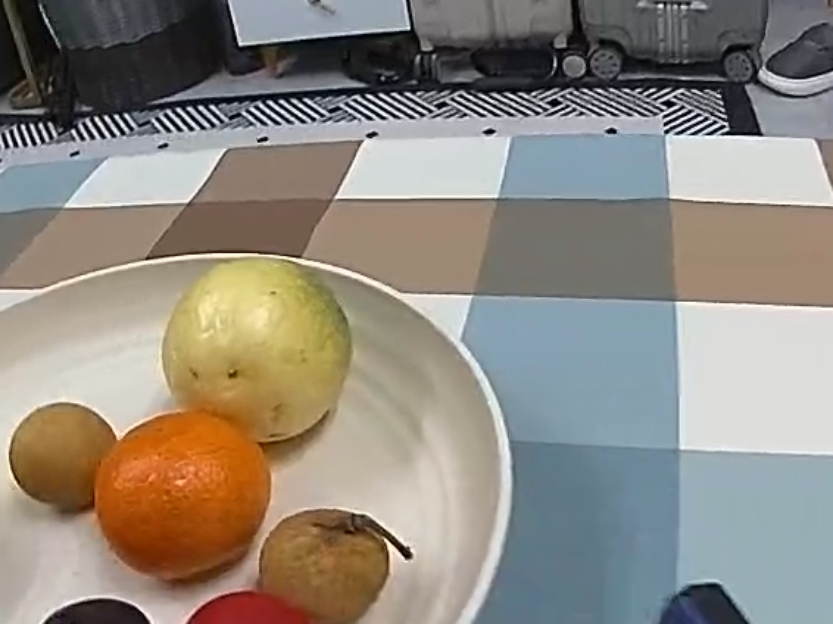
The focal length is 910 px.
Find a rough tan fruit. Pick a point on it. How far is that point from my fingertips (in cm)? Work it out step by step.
Where the fingertips would meet: pixel (319, 602), depth ≈ 12.9 cm
Rough tan fruit: pixel (61, 442), depth ≈ 24.2 cm
Forward = object depth − fingertip depth = 24.2 − 12.9 = 11.3 cm
Right of the fingertips ≈ -7.0 cm
Down from the fingertips ≈ -1.2 cm
Distance = √(forward² + right² + down²) = √(11.3² + (-7.0)² + (-1.2)²) = 13.3 cm
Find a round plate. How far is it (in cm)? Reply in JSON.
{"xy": [412, 449], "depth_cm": 24.2}
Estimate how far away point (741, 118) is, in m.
1.664
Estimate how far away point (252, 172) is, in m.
0.420
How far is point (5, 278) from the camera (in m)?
0.388
